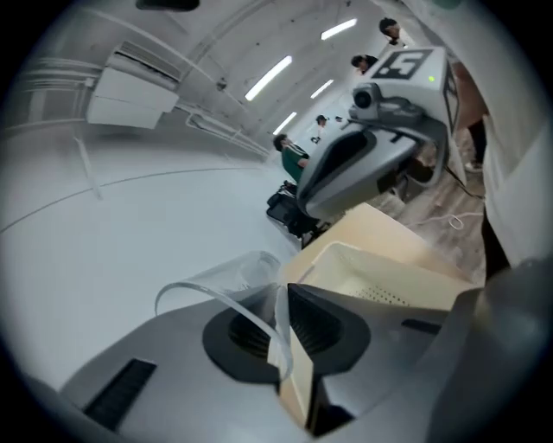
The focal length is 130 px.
**Question:** what depth is the surface at (255, 220) at
(in m) Tell me briefly.
**Answer:** Roughly 1.89 m from the viewpoint.

**Question:** Estimate the distance between the camera and the surface at (355, 267). (in m) Tell me briefly.
**Answer:** Close to 0.34 m.

**Question:** Check which of the surface at (243, 131) and the surface at (229, 160) is farther from the camera. Answer in a sentence.
**Answer:** My answer is the surface at (243, 131).

**Question:** For this image, determine the depth of the surface at (392, 148). (in m) Tell me briefly.
**Answer:** About 0.07 m.

**Question:** Estimate depth: the surface at (274, 202). (in m) Answer in a sentence.
**Answer:** It's roughly 2.26 m from the lens.

